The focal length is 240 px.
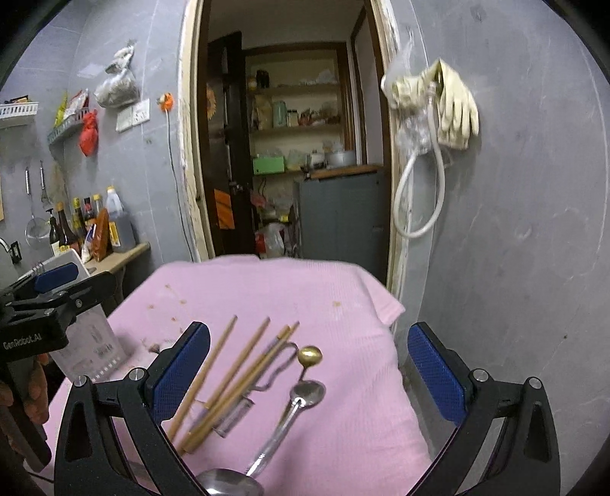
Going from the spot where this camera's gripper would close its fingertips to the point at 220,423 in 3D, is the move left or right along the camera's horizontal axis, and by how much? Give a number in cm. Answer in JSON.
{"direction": "left", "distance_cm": 8.7}

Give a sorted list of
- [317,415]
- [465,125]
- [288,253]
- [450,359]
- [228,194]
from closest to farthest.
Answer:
[450,359]
[317,415]
[465,125]
[228,194]
[288,253]

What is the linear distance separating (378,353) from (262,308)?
0.193 meters

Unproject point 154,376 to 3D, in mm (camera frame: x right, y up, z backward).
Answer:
(-52, -41, -60)

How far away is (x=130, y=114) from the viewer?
22.08 inches

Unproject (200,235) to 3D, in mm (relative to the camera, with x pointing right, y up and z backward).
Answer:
(-379, 77, -779)

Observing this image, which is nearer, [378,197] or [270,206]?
[378,197]

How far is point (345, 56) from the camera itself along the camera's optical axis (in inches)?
55.62

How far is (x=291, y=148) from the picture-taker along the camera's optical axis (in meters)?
1.899

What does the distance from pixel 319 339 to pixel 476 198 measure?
1.751ft

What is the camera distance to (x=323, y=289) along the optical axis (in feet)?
1.356

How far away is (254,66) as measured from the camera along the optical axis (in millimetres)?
1557

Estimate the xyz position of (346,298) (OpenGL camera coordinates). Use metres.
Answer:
(0.065, -0.068, -0.384)

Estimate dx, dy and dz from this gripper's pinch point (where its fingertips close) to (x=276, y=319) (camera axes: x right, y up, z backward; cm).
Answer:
(-4.7, -5.6, -21.3)

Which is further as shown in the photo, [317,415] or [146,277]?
[146,277]

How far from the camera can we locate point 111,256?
0.656 metres

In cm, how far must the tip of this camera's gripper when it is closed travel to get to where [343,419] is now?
13.2

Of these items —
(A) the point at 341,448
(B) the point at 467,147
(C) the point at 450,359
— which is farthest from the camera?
(B) the point at 467,147

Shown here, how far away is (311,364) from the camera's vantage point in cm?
25.7

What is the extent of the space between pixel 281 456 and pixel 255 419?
5.0 cm

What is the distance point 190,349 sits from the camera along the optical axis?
0.082m

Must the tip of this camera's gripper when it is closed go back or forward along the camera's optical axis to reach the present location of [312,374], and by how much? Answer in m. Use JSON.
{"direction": "forward", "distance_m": 0.114}

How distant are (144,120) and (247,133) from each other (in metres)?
1.019

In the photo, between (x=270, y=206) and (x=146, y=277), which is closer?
(x=146, y=277)

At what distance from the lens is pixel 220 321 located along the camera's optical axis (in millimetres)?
337

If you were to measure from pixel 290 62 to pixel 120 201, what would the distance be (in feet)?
6.099

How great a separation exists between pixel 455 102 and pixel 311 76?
5.801 ft
